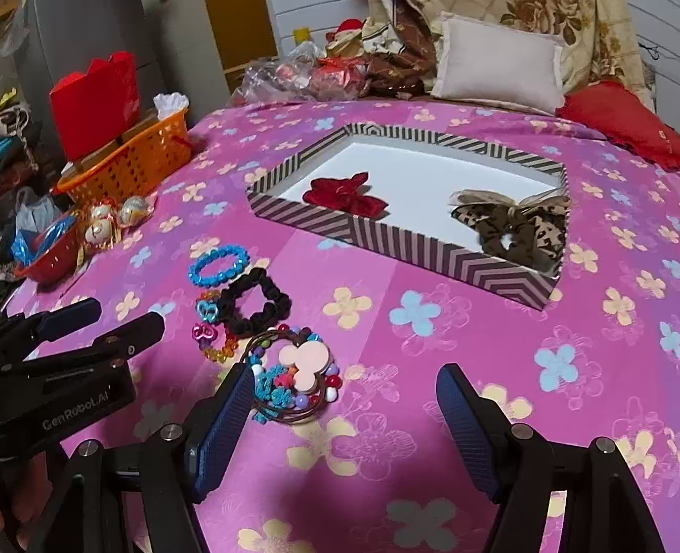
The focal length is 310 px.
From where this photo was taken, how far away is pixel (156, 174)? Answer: 53.7 cm
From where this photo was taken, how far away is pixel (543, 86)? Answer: 63.7 cm
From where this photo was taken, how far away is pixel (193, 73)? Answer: 129.3 cm
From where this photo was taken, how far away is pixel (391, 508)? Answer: 13.6 cm
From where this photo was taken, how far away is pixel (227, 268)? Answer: 30.6 cm
